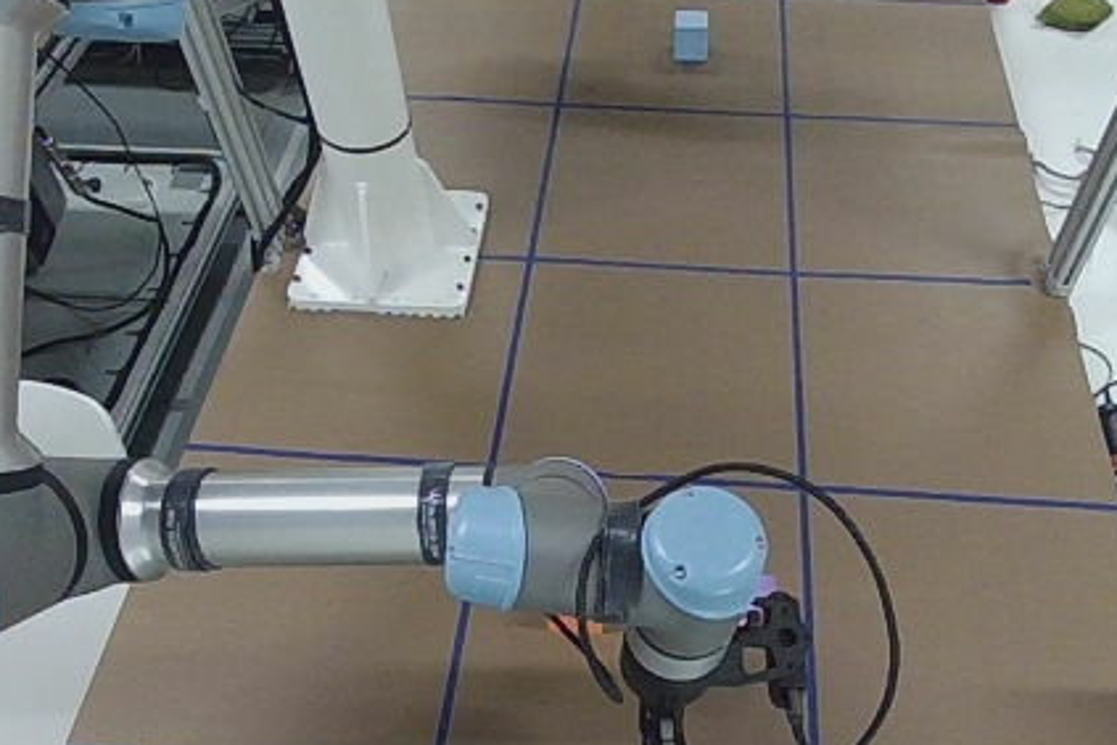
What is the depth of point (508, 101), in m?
1.713
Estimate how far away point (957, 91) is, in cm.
174.3
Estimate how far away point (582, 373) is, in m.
1.344
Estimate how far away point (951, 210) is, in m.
1.554
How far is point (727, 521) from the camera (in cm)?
58.0
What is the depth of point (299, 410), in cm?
130.6
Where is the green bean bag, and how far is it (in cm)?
(1073, 9), 203.6 cm
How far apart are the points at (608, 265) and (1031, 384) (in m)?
0.629
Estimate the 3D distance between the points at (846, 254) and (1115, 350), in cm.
44.7
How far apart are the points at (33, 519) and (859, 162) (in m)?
1.389
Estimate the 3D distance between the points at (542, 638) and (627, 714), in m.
0.133
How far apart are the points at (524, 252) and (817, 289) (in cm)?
44.7
